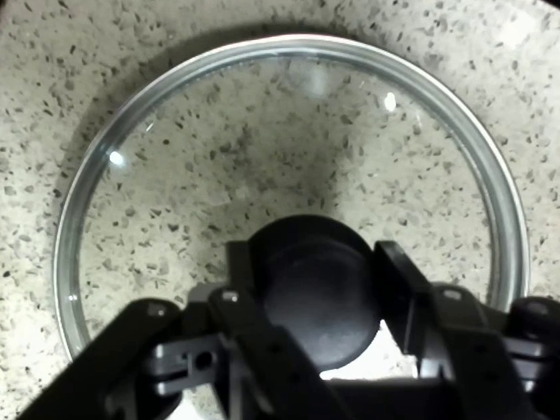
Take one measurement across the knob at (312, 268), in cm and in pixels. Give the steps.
True size ≈ 5.2 cm
Edge pixels: (302, 215), (332, 368)
Size in pixels = √((332 - 302)² + (368 - 215)²) = 156 px
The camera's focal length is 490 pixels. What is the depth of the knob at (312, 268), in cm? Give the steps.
Distance from the camera = focal length × true size / size in pixels = 490 × 5.2 / 156 = 16.3 cm
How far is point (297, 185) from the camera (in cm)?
20.5
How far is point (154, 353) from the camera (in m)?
0.110
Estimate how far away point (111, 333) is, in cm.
11.1
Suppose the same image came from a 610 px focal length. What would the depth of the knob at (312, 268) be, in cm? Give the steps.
Distance from the camera = focal length × true size / size in pixels = 610 × 5.2 / 156 = 20.3 cm
